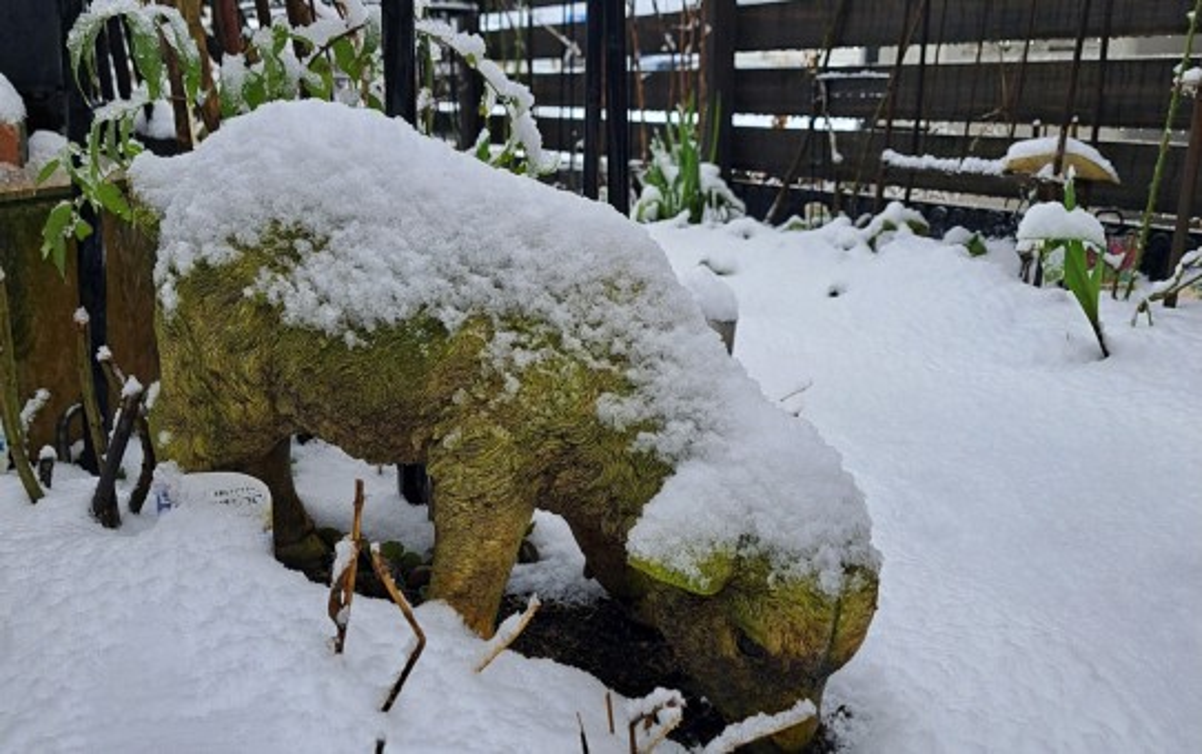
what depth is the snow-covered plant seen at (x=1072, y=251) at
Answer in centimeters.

The estimated depth of the snow-covered plant seen at (x=1072, y=251) from the camera is 208.8 cm.

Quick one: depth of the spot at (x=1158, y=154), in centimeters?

The spot at (x=1158, y=154) is at a depth of 290.8 cm.

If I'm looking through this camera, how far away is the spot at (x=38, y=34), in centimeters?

The range from the camera to the spot at (x=38, y=34) is 159.4 cm.

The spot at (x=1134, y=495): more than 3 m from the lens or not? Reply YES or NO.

NO

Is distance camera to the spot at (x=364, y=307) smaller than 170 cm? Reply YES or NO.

YES

